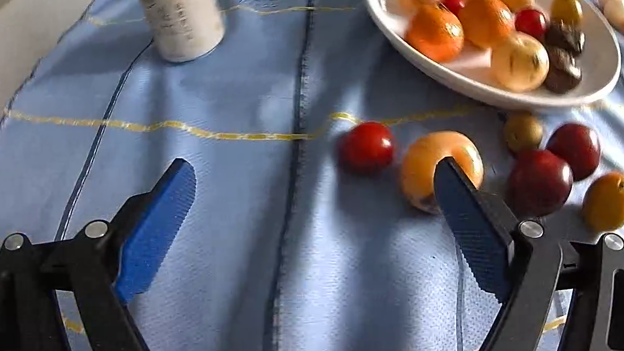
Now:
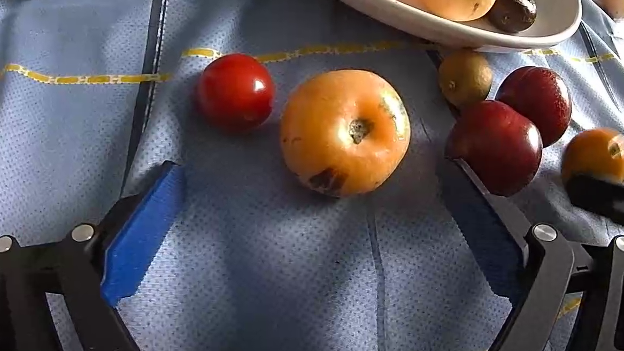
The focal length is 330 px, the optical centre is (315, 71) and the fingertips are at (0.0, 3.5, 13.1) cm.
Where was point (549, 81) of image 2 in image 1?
[584, 133]
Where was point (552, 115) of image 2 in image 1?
[584, 158]
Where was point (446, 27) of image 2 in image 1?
[510, 98]
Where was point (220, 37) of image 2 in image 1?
[350, 106]
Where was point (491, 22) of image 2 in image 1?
[545, 86]
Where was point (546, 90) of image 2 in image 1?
[580, 140]
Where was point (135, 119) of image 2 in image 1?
[291, 165]
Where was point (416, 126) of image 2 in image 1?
[487, 167]
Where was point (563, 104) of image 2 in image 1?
[593, 150]
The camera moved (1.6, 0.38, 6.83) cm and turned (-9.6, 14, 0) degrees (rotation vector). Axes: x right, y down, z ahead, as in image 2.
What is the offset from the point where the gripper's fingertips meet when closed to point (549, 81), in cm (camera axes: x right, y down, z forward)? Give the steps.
Match in image 1: (584, 133)
Lens distortion: too large to triangulate
Depth ≈ 12.4 cm
Right of the camera ≈ 10.9 cm
Down from the camera ≈ 0.5 cm
From the fingertips = (right, down, depth) - fingertips = (10.9, 0.5, 12.4) - (0.0, 3.5, 13.1) = (10.9, -3.0, -0.7) cm
Between the fingers? no
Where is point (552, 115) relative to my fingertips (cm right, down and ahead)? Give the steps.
Match in image 1: (584, 158)
Lens distortion: too large to triangulate
Depth ≈ 12.1 cm
Right of the camera ≈ 10.8 cm
Down from the camera ≈ 2.0 cm
From the fingertips = (right, down, depth) - fingertips = (10.8, 2.0, 12.1) - (0.0, 3.5, 13.1) = (10.8, -1.5, -1.0) cm
Between the fingers? no
